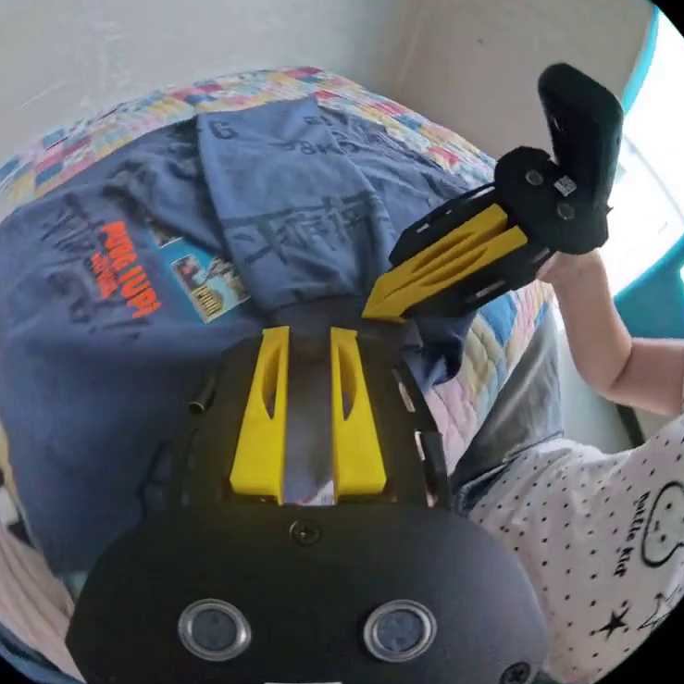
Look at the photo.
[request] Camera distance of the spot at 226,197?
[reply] Roughly 236 mm
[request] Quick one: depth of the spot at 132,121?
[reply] Roughly 310 mm
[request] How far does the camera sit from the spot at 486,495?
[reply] Roughly 356 mm
